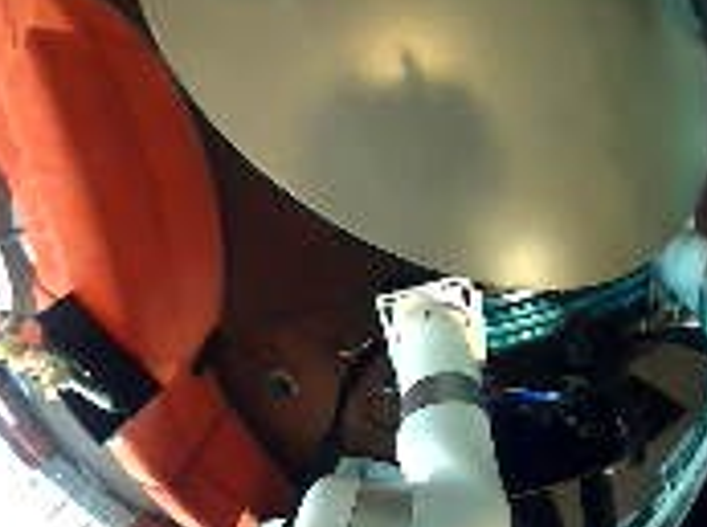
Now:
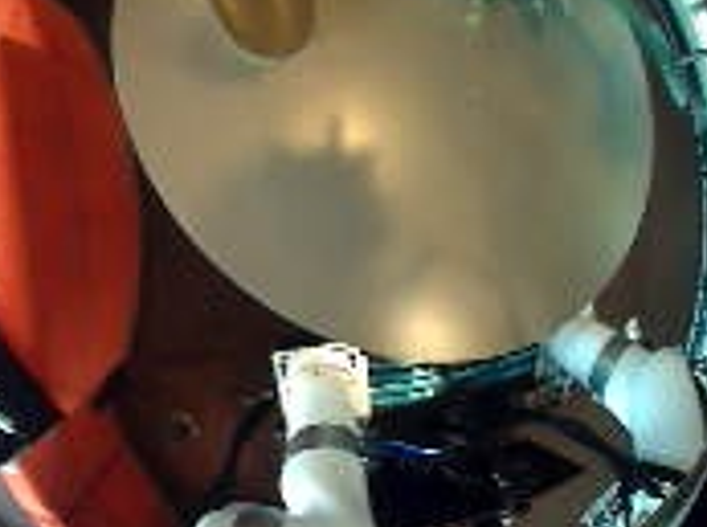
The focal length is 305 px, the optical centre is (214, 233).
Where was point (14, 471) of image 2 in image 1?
[119, 445]
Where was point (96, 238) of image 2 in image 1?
[170, 206]
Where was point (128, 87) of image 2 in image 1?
[166, 36]
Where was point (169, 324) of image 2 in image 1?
[258, 282]
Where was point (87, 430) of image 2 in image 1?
[187, 397]
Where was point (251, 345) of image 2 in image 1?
[348, 290]
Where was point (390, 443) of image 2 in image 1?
[509, 390]
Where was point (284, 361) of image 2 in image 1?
[389, 304]
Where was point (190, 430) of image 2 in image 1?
[290, 388]
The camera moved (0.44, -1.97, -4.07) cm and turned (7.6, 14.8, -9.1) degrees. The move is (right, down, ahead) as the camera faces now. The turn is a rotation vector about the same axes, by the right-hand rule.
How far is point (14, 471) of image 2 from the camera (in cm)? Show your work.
Same point in image 1: (119, 445)
Lens distortion: too large to triangulate
Estimated depth ≈ 86.5 cm
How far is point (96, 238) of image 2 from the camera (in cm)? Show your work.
Same point in image 1: (170, 206)
Lens distortion: small
With the camera's turn undone = (170, 206) rotated by (-7.6, -14.8, 9.1) degrees = (87, 232)
Shift in x = 87 − 96 = -9 px, too small to triangulate
Estimated depth ≈ 93.2 cm
